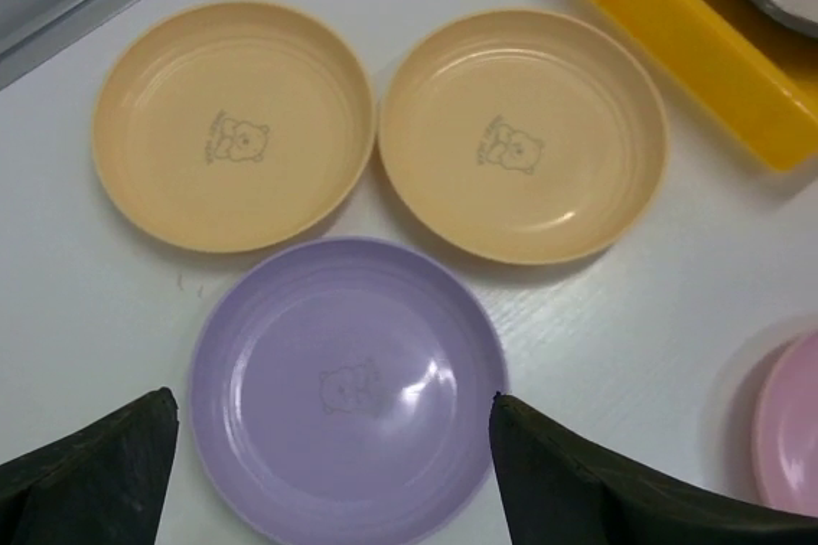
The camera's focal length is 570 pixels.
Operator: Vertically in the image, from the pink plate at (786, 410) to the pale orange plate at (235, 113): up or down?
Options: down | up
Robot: up
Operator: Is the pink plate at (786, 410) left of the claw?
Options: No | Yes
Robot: No
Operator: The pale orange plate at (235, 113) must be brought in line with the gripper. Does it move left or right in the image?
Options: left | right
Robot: right
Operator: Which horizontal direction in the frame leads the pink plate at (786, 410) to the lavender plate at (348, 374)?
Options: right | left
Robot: left
